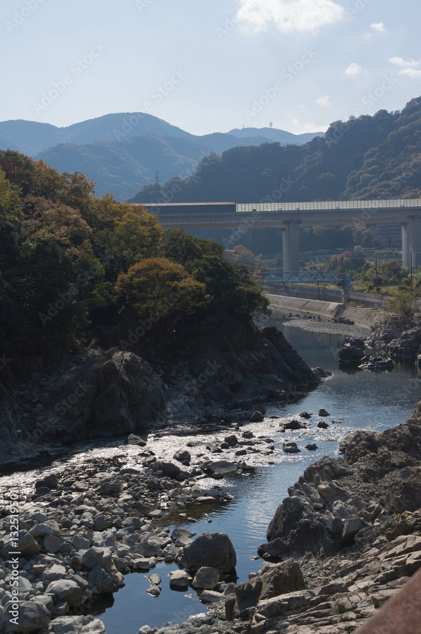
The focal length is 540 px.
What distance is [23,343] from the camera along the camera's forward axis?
1319 inches

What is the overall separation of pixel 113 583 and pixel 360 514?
7.82 m

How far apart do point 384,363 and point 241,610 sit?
4325 centimetres

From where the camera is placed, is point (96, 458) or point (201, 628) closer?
point (201, 628)

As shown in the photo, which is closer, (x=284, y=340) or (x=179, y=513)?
(x=179, y=513)

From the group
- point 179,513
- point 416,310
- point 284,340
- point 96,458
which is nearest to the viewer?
point 179,513

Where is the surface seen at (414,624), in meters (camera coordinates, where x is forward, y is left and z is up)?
(2.42, -0.91, -1.37)

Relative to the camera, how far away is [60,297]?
33.5 m

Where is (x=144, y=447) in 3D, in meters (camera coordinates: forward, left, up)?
(28.95, 3.49, -6.97)

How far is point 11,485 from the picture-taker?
22.7 m

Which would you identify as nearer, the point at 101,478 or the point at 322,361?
the point at 101,478

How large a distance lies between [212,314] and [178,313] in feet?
10.9

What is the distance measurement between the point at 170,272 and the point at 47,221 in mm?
10322

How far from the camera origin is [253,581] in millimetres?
13344

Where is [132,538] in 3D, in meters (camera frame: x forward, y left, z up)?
(17.38, 2.48, -7.08)

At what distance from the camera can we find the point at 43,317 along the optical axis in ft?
109

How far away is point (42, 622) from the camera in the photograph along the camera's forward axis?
41.5ft

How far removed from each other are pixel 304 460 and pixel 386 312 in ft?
173

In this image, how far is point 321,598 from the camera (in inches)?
476

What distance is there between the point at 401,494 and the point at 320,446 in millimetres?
11954

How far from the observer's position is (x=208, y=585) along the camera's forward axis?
15.1 meters

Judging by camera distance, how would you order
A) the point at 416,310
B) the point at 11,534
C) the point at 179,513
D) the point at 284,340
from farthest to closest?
the point at 416,310
the point at 284,340
the point at 179,513
the point at 11,534

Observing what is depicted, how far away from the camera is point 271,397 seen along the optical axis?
41844 millimetres
